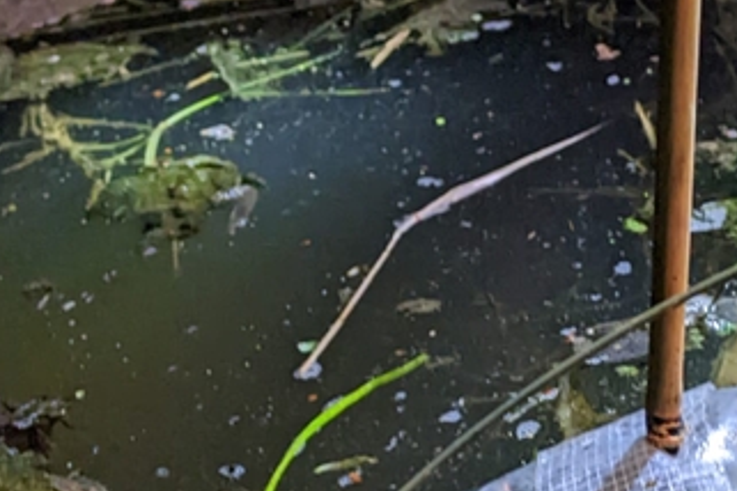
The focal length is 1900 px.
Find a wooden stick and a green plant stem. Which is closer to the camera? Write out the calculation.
Wooden stick: at (423, 219), depth ≈ 82.7 cm
Green plant stem: at (290, 462), depth ≈ 73.1 cm
Compare the depths: 73.1 < 82.7
Closer: green plant stem
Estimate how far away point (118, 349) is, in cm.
78.5
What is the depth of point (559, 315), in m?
0.778
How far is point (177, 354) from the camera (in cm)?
78.0
